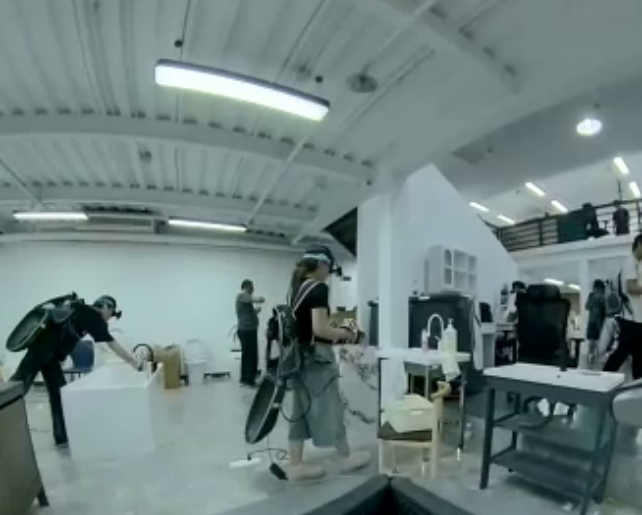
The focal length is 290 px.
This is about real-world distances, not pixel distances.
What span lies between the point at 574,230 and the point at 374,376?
5061 mm

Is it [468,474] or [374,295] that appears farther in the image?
[374,295]

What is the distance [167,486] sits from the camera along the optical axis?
151.0cm

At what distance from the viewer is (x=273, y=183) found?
3.844m

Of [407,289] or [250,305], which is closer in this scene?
[407,289]

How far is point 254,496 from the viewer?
1.426m

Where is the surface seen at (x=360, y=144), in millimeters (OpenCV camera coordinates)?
(378, -1189, 3132)

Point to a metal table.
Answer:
(554,407)

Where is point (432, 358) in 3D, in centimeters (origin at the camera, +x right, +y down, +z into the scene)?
(79.3, 70.6, 192.0)

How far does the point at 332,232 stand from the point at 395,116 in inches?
109.26

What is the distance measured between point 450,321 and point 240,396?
3149 millimetres

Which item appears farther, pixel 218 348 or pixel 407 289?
pixel 218 348

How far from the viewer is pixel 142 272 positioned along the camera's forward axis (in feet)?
16.292

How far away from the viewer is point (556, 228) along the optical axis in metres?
4.753

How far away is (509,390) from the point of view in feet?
4.139

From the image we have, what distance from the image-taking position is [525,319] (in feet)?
7.648

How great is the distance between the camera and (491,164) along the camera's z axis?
13.292 feet

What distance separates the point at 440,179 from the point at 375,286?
2232 mm
